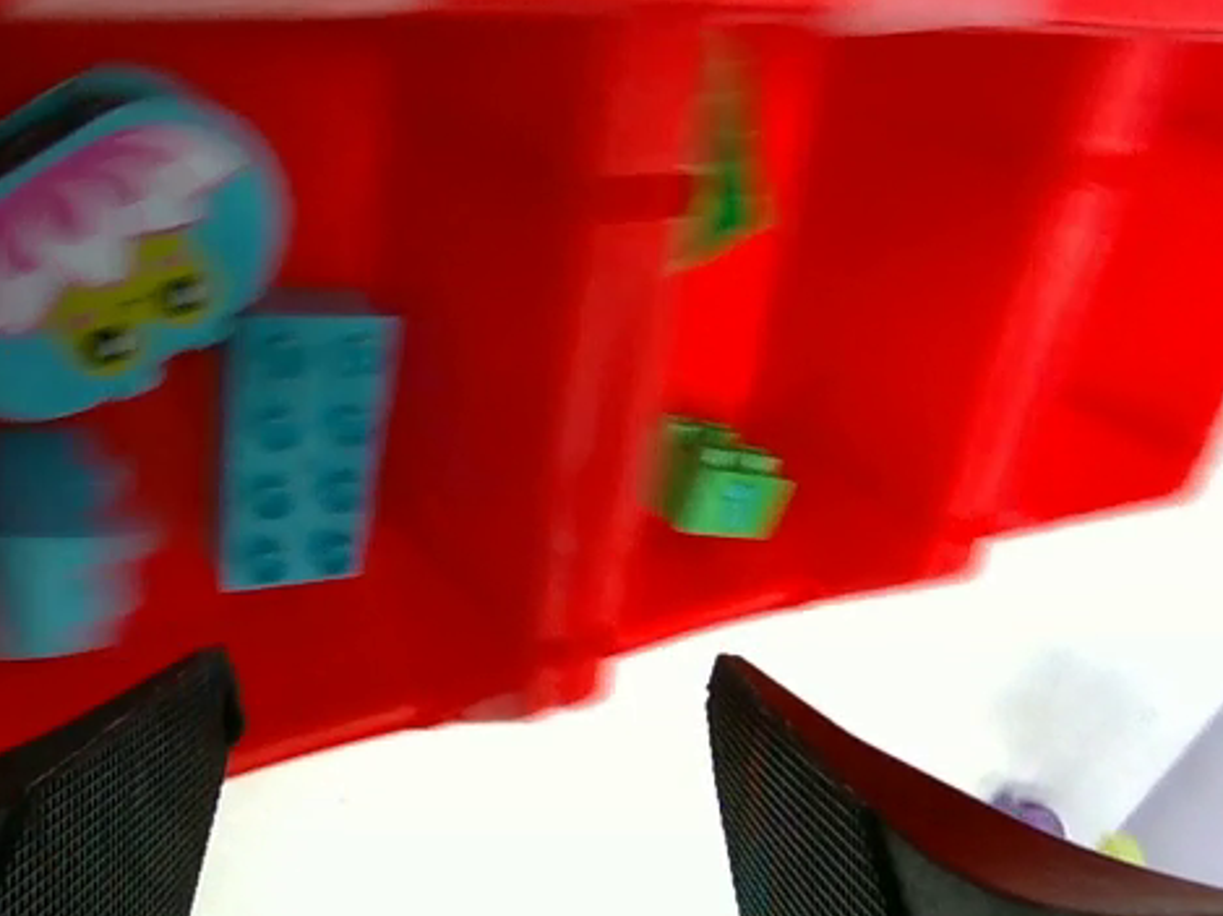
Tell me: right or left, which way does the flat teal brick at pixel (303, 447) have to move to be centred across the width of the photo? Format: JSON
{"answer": "right"}
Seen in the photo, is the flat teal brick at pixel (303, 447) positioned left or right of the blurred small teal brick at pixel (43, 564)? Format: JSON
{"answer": "right"}
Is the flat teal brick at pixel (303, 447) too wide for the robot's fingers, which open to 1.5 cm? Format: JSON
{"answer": true}
